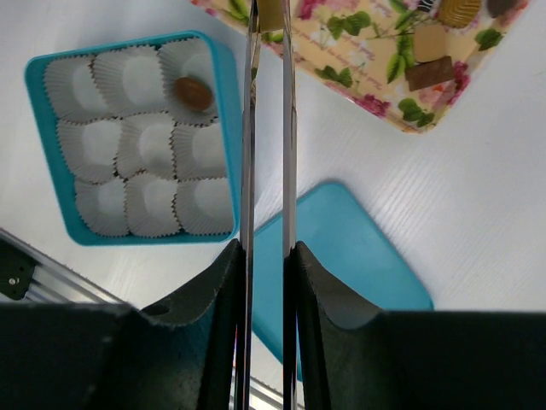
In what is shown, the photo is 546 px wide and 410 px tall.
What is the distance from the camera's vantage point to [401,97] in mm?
299

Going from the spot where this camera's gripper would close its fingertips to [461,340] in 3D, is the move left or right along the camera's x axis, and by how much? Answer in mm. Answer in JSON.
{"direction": "right", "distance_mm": 21}

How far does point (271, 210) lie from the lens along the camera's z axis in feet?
1.16

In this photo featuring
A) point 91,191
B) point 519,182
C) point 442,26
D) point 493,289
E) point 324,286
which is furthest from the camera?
point 91,191

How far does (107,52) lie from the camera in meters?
0.30

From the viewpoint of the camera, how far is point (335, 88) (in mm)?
293

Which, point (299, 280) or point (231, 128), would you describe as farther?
point (231, 128)

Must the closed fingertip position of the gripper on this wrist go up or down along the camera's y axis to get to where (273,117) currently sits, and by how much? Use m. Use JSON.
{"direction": "up", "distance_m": 0.103}

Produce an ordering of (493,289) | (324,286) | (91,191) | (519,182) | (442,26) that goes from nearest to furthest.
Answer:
(324,286), (442,26), (519,182), (493,289), (91,191)

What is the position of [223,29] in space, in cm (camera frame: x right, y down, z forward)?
(-4.7, -16.3, 31.0)

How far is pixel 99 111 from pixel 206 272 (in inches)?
11.94

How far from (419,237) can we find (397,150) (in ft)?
0.30

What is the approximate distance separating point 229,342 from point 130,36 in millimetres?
341

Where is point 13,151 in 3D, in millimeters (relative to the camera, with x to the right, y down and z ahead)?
(-306, -62, 387)

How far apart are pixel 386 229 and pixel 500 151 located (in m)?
0.12

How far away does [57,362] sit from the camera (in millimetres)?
31

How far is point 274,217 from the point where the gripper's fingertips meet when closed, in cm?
20.4

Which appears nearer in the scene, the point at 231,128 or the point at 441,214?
the point at 231,128

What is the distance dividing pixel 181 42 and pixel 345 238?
0.24 meters

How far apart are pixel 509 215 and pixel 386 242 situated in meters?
0.12

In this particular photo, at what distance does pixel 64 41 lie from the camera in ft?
1.11

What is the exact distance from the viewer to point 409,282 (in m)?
0.34

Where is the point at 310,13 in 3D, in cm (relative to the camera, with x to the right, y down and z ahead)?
(3.1, -16.8, 29.1)

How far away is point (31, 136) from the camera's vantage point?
37.7 cm

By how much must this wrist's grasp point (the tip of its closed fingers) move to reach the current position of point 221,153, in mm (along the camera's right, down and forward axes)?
(-49, -68, 179)

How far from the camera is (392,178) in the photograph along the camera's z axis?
1.056 feet
